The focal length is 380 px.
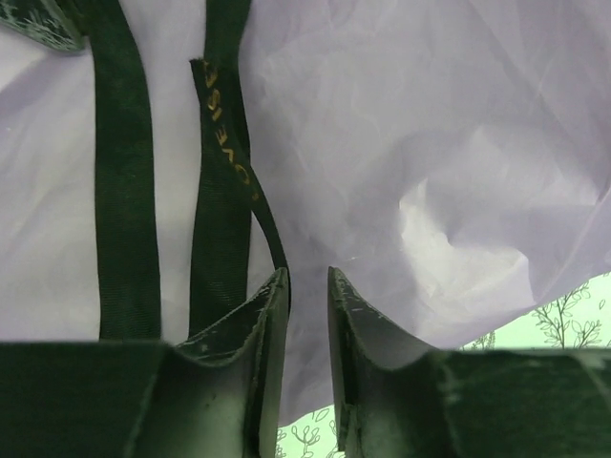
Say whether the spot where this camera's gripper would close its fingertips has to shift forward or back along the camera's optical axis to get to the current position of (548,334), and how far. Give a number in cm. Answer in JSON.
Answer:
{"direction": "forward", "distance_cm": 5.9}

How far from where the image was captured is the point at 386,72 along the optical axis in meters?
0.129

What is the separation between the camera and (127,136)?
16.9 cm

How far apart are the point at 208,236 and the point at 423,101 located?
10.4 centimetres

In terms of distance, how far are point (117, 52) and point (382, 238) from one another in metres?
0.142

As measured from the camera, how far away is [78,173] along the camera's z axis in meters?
0.162

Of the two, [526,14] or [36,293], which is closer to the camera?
[526,14]

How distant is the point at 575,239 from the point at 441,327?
5.7cm

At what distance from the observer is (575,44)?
10.9 cm

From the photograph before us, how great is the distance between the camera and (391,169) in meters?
0.139

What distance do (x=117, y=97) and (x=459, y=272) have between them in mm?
165

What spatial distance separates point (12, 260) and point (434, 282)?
0.174 metres

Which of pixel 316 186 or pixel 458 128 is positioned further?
pixel 316 186

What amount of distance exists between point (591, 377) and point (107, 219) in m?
0.178

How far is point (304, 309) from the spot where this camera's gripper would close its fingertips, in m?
0.018

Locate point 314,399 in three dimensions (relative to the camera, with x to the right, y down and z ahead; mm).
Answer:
(2, 78, 171)

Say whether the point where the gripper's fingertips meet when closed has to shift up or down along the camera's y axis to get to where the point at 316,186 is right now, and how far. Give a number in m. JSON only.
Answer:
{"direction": "up", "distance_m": 0.037}

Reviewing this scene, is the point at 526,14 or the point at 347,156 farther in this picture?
the point at 347,156

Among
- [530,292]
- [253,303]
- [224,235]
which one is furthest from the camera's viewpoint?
[224,235]

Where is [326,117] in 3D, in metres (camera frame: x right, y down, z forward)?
(0.006, -0.043, 0.142)

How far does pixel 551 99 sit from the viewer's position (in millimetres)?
117

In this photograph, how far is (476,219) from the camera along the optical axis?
0.440ft

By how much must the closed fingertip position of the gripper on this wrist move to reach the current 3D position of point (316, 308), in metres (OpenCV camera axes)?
(0.004, 0.014, 0.011)

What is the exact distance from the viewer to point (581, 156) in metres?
0.119

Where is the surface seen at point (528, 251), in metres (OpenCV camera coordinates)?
(0.079, 0.008, 0.135)

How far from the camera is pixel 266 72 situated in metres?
0.145

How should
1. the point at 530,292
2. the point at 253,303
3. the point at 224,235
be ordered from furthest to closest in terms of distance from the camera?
the point at 224,235 > the point at 530,292 > the point at 253,303
